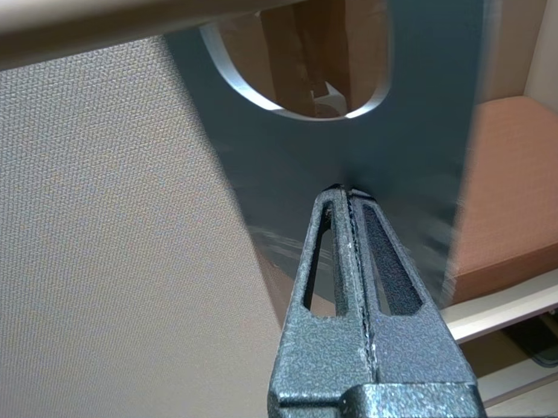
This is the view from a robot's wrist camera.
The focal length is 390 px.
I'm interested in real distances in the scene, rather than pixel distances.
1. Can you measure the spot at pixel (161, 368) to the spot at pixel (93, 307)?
7.5 cm.
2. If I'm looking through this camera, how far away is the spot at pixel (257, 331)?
27.3 cm.
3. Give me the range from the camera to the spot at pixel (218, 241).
21.6 cm.
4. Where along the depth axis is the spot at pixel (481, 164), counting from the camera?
76.3 cm.
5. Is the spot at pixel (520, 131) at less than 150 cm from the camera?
Yes.
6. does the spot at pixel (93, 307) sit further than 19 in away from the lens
No.
